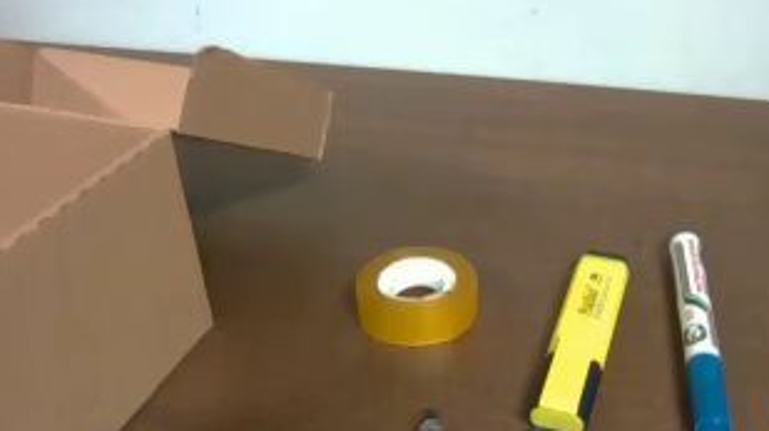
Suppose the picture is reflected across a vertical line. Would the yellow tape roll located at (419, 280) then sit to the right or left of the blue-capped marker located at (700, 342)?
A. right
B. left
A
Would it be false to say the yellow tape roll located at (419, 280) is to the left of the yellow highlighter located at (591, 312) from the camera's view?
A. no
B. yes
A
